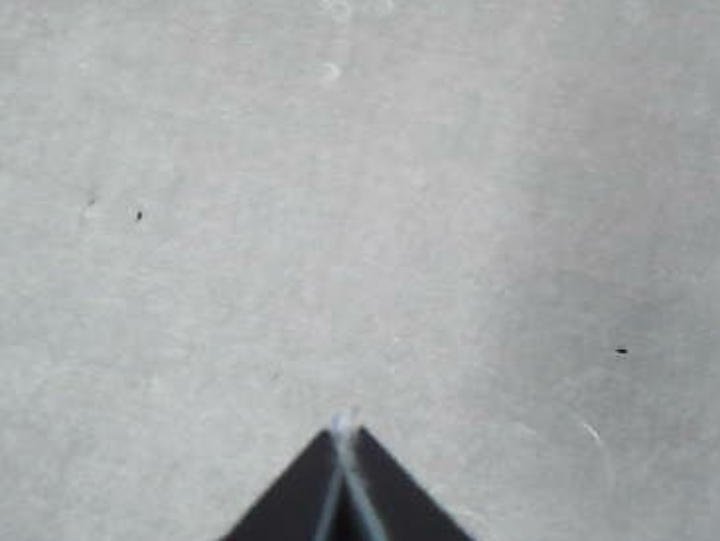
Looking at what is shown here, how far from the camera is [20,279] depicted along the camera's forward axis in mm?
422

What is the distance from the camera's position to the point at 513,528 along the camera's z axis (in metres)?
0.412

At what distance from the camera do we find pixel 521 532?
1.352ft

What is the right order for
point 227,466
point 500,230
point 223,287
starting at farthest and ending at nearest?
point 500,230 → point 223,287 → point 227,466

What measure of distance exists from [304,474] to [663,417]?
36.8cm

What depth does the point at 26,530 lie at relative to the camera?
1.261ft

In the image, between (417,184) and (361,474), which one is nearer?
(361,474)

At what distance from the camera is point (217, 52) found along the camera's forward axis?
1.568 feet

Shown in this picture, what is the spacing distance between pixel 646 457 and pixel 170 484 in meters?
0.226

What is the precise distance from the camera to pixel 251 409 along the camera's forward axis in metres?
0.415

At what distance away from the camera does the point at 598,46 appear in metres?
0.511

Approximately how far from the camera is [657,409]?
0.441 meters

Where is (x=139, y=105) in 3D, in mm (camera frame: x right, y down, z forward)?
(-115, -86, 461)

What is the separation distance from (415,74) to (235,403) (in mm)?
206

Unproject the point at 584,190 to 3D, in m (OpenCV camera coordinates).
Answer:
(0.120, -0.043, 0.478)

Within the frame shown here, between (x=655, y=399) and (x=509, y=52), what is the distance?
205 millimetres

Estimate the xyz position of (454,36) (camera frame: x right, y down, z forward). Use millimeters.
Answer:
(53, -131, 501)

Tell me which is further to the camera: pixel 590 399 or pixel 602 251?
pixel 602 251

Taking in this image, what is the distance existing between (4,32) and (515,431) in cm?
33.1

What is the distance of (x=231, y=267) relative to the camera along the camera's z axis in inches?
17.24

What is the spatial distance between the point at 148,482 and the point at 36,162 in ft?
0.555

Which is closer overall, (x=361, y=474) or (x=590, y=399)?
(x=361, y=474)

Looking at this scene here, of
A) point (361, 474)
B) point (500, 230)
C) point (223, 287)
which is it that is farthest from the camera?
point (500, 230)
